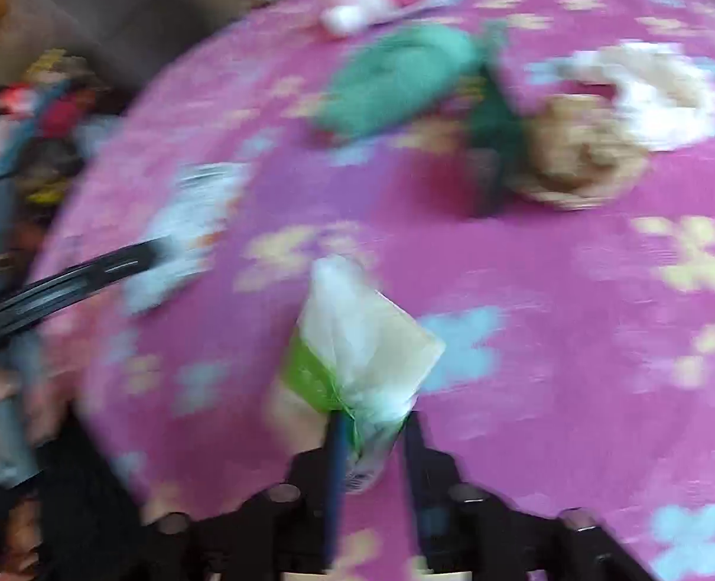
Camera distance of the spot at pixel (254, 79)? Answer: approx. 39.9 cm
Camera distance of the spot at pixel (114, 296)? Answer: approx. 32.3 cm
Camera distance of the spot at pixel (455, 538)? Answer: approx. 6.1 cm
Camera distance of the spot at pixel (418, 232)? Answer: approx. 17.1 cm
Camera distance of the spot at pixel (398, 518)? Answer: approx. 11.8 cm
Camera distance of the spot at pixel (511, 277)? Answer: approx. 13.9 cm
